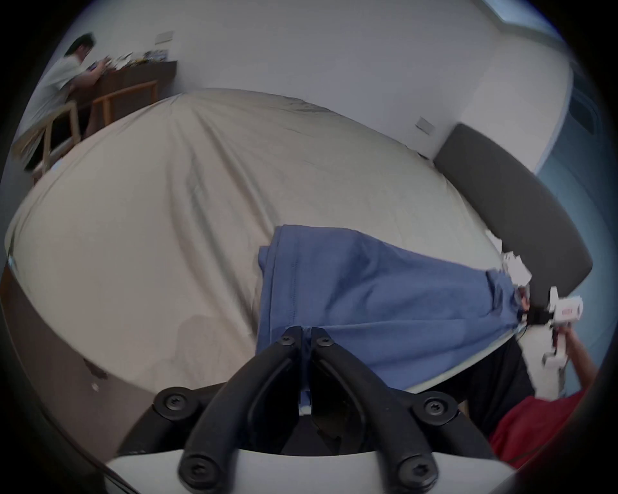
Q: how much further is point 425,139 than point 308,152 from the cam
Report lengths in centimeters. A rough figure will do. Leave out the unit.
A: 79
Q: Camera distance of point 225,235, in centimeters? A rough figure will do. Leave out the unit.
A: 19
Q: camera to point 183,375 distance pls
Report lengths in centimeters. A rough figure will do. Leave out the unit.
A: 10
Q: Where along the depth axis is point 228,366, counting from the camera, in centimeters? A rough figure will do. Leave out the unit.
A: 12
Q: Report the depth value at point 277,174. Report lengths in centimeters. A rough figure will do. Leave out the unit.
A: 30
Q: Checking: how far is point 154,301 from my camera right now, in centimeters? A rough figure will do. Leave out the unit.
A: 12
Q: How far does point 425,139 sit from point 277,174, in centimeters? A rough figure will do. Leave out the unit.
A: 160
